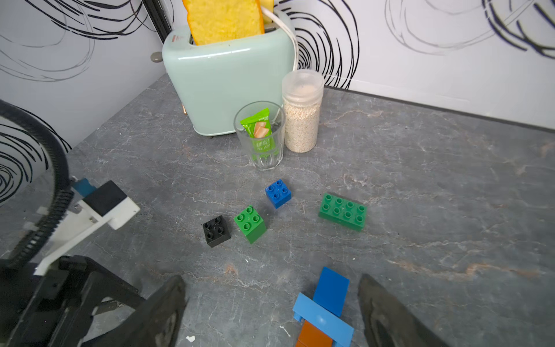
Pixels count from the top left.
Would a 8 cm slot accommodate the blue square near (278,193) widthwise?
yes

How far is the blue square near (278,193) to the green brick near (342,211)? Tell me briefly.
About 9.9 cm, straight-line.

